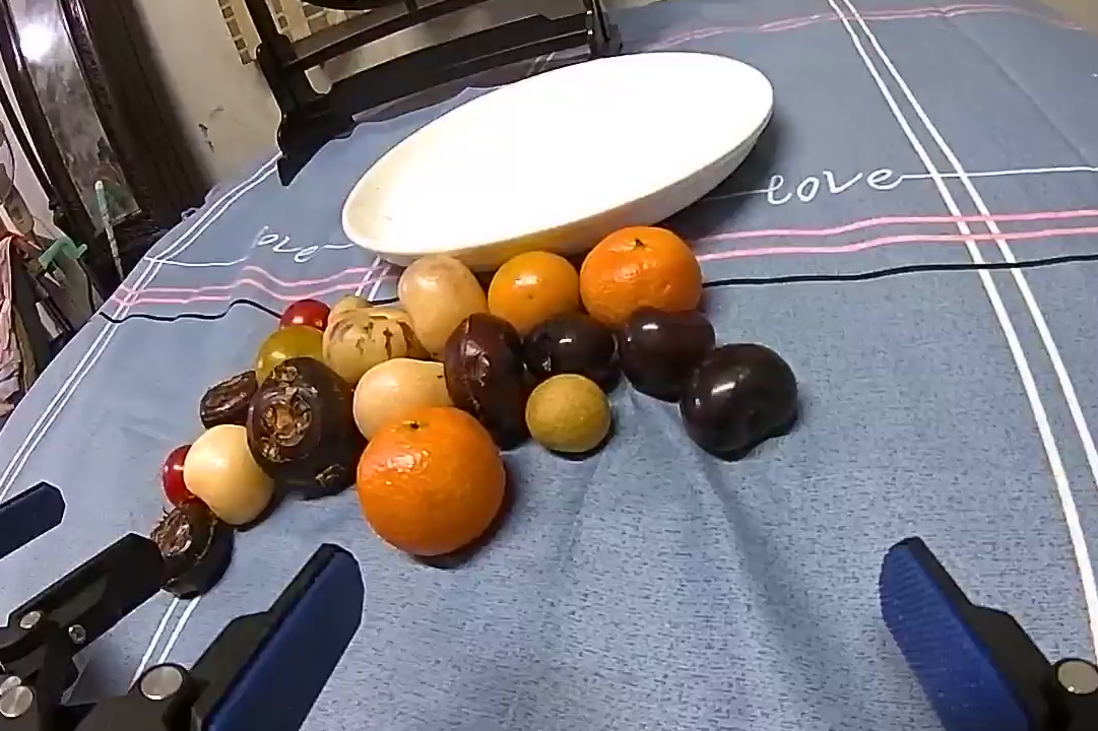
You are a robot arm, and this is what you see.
Estimate, in the real 3D scene, the distance from the white plate @ (578, 152) to the large orange @ (640, 266).

About 18.4 cm

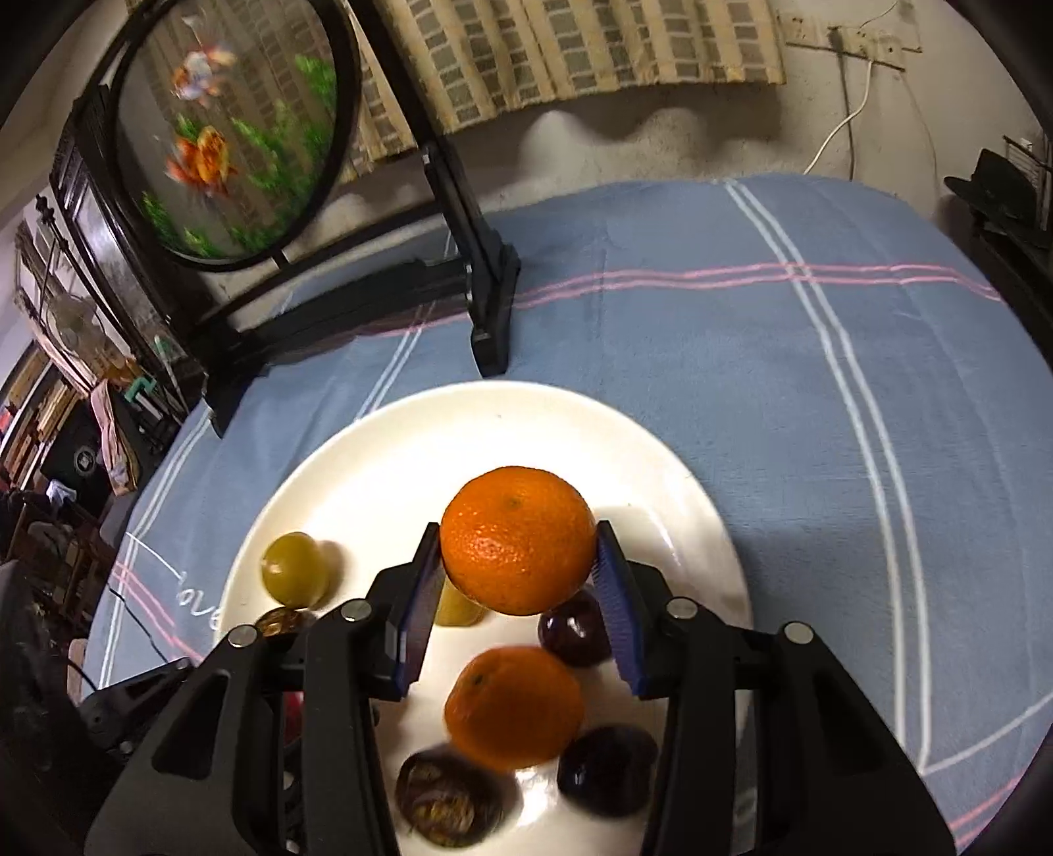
Estimate, in the real 3D scene, the distance from the white oval plate @ (367, 494) to the tangerine @ (517, 533).

About 14.5 cm

